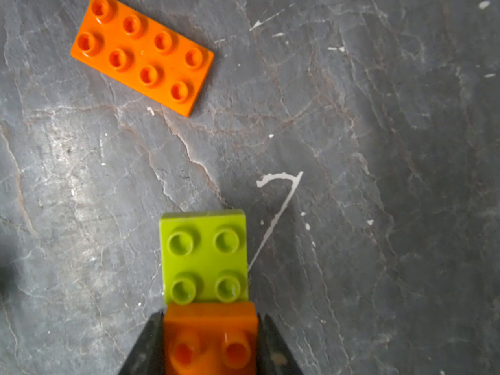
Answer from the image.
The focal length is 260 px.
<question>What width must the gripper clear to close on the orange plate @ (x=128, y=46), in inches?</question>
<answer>1.2in</answer>
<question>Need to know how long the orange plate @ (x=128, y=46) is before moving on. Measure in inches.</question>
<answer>2.5in</answer>
